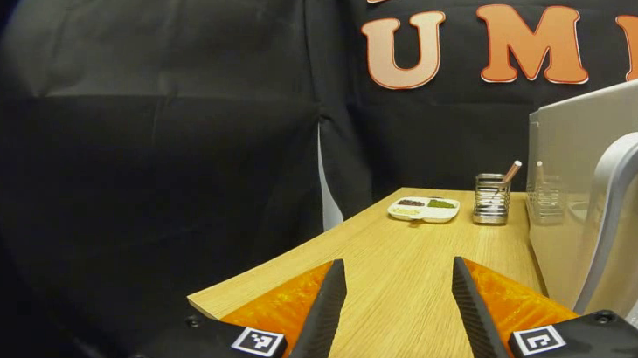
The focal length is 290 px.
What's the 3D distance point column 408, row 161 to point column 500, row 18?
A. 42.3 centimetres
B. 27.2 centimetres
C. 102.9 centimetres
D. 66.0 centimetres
D
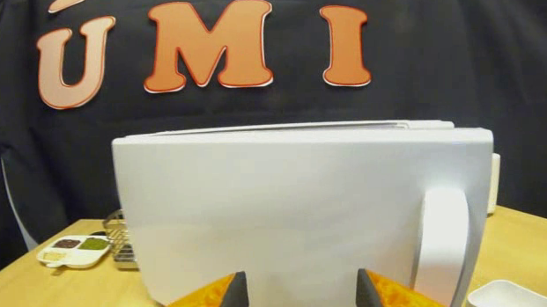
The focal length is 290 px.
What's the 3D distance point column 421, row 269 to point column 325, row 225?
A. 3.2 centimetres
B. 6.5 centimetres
B
